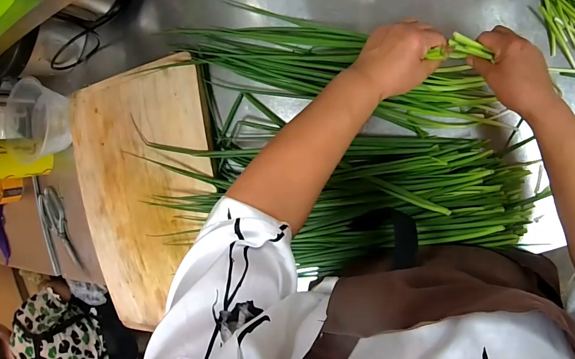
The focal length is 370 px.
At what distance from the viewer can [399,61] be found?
1.166 feet

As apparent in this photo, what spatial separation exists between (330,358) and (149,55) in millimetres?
638

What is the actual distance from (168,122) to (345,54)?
306 millimetres

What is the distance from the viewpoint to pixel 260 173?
342 millimetres

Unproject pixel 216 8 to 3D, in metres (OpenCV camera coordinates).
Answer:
(-0.131, -0.281, 0.564)

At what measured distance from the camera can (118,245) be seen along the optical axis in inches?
25.86

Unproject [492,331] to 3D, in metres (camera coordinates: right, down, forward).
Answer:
(0.138, 0.117, 0.216)

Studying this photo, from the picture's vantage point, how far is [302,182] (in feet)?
1.127

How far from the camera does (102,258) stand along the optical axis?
2.225ft

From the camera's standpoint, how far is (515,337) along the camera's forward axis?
203 millimetres

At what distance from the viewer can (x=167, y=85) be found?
0.570 meters

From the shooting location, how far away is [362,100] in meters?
0.363

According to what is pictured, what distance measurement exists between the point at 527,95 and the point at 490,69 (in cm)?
5.9

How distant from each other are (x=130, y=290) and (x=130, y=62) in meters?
0.465

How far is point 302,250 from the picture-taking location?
52.1 cm

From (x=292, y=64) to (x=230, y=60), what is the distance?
101 millimetres

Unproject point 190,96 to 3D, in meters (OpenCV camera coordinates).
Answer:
(-0.157, -0.125, 0.555)

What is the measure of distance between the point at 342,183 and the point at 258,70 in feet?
0.672
